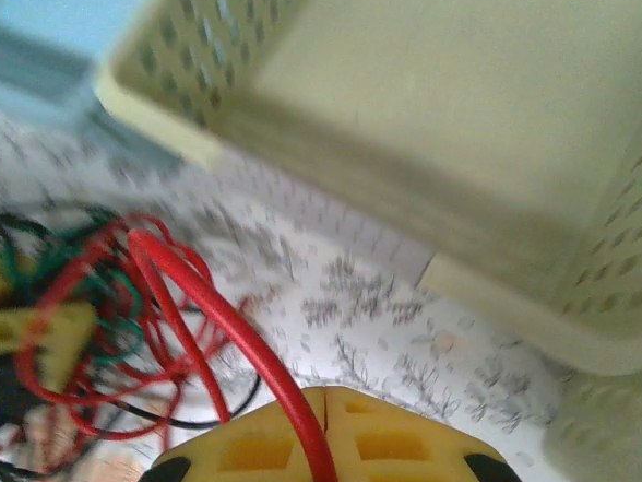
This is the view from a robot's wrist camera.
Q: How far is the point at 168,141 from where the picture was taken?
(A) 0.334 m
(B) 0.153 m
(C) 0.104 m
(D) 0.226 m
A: B
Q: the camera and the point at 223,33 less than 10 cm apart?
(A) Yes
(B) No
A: B
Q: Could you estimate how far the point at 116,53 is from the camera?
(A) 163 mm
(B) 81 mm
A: A
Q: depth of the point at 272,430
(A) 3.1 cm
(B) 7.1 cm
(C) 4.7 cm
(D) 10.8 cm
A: B
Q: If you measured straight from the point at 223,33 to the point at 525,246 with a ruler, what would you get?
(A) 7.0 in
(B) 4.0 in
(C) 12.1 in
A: A
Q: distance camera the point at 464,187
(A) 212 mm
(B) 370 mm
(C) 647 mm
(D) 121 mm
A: A
